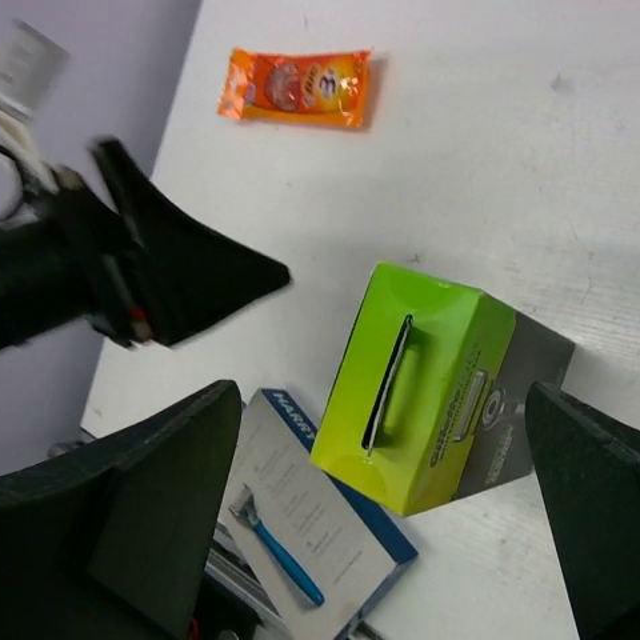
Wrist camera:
<question>From the camera, how far is the lime-green box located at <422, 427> in centimetres? Leave out the unit.</question>
<answer>20.9</answer>
<question>The orange packet located at <315, 90> closer than 70 cm to the fingertips? Write 1 for yes and 0 for no.</question>
<answer>1</answer>
<question>By how much, and which way, is the lime-green box off to the side of the gripper in centimetres?</question>
<answer>1.9 to the right</answer>
